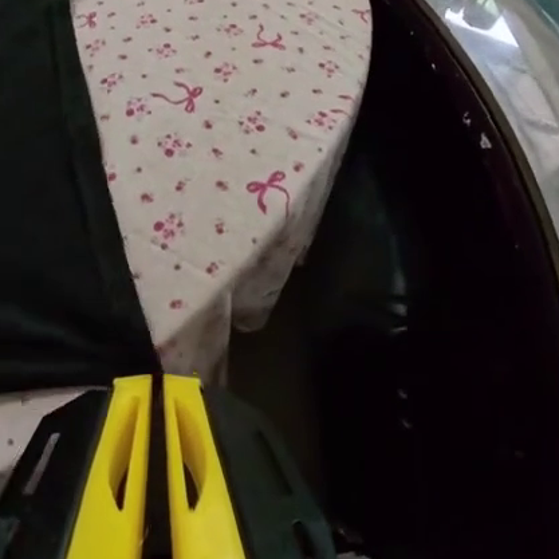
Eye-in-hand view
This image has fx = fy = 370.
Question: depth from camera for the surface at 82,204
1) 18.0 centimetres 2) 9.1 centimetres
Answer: 1

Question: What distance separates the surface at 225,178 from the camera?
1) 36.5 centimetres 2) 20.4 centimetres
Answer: 2

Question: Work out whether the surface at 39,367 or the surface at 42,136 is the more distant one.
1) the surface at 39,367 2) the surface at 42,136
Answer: 2

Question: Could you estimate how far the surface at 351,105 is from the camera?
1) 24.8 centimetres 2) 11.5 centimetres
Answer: 1

